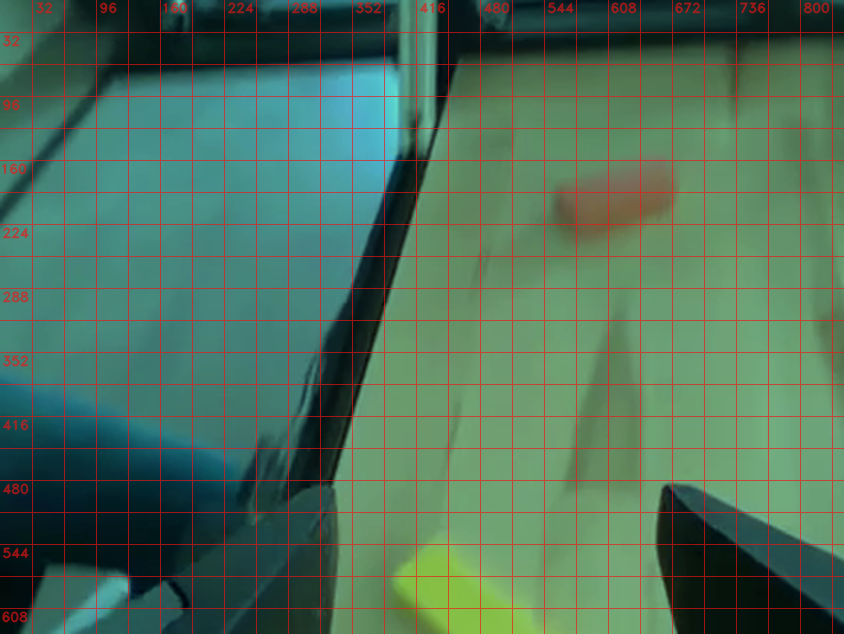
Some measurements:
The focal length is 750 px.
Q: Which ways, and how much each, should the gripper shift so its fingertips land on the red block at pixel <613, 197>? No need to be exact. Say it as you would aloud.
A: Nine centimetres to the right, one centimetre up, thirty-three centimetres forward
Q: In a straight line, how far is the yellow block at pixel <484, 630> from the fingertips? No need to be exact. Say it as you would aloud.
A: Seventeen centimetres
